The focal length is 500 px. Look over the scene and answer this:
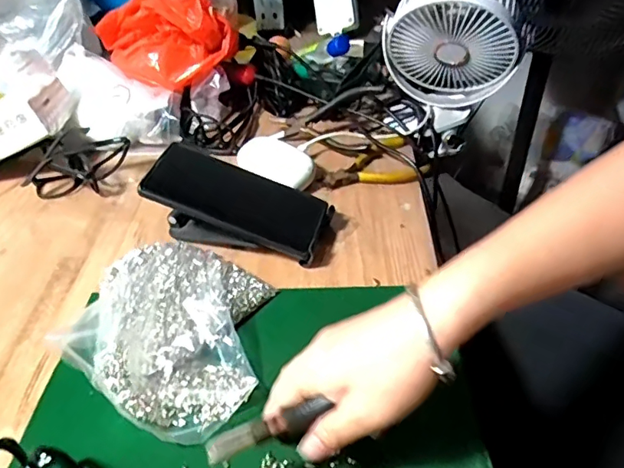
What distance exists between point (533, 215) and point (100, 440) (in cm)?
31.8

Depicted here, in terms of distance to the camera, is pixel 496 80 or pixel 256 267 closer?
pixel 256 267

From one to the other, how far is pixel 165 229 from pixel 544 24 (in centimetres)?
80.9

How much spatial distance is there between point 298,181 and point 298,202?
0.061 m

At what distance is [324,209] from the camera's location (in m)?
0.483

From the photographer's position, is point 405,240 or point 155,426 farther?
point 405,240

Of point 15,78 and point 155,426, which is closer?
point 155,426

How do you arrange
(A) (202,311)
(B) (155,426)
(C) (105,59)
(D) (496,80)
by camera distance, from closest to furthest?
(B) (155,426) < (A) (202,311) < (D) (496,80) < (C) (105,59)

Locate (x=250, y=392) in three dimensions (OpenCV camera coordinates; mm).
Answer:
(-44, 114, 361)

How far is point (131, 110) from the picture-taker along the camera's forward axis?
60.4 cm

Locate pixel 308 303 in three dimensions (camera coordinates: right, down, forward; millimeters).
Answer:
(-3, 59, 428)

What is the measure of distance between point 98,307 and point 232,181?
16.4cm

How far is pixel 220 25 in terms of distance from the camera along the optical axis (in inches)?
24.15

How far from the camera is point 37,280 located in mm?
473

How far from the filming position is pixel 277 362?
0.386 meters

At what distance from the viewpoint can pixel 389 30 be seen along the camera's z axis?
594 millimetres

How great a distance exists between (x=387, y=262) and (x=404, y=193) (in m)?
0.099

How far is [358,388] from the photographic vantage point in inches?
10.25

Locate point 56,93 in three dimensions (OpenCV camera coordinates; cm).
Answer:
(-30.3, -16.6, 59.5)

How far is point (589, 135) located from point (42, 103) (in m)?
1.270

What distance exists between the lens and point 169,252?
435 millimetres

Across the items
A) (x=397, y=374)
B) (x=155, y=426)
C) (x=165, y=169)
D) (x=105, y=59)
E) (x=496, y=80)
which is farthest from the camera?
(x=105, y=59)

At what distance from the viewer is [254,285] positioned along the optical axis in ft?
1.403
